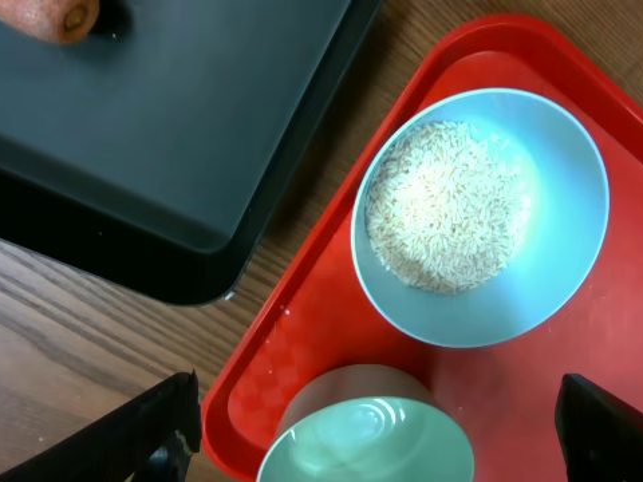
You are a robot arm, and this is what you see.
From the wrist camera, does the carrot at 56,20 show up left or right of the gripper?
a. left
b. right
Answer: a. left
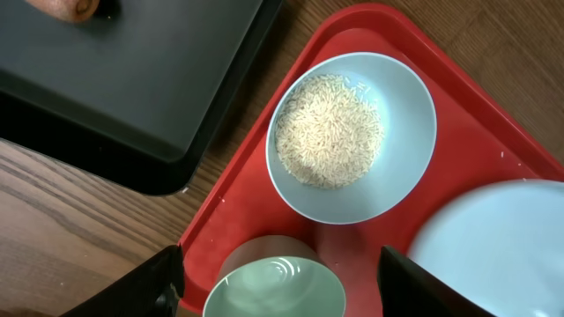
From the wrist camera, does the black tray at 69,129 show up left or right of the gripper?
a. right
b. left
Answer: b. left
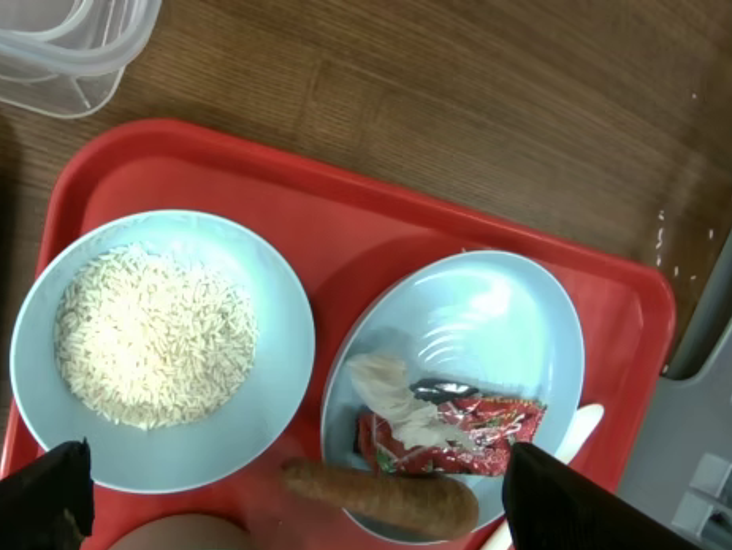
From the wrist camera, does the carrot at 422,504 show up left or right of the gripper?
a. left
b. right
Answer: b. right
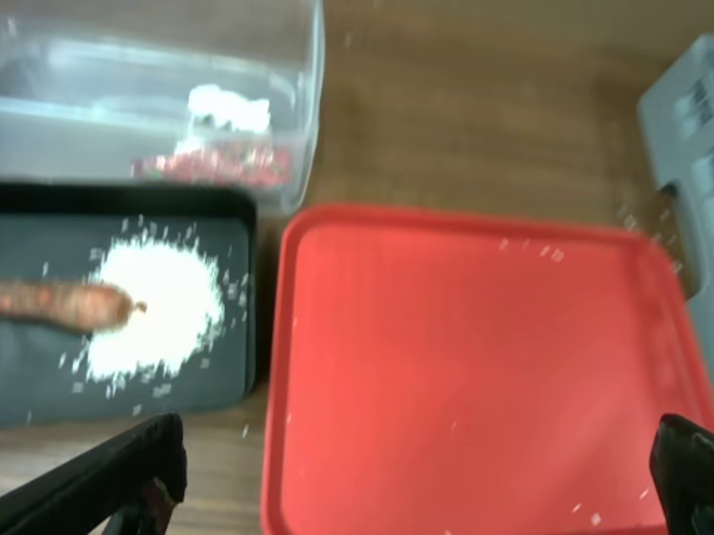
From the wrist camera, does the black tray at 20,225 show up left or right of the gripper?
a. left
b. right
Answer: a. left
